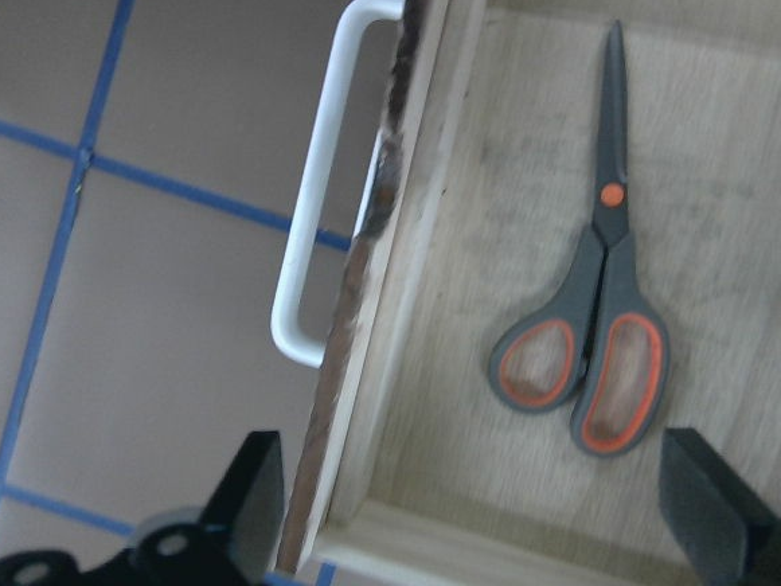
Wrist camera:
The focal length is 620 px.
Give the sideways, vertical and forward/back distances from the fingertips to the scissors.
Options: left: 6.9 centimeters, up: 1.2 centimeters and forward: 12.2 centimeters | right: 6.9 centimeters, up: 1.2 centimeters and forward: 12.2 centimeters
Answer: right: 6.9 centimeters, up: 1.2 centimeters and forward: 12.2 centimeters
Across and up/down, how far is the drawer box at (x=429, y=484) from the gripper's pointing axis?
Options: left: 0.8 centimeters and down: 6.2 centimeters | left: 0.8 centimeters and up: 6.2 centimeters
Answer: left: 0.8 centimeters and down: 6.2 centimeters
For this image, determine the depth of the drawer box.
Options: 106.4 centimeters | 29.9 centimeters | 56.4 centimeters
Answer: 29.9 centimeters
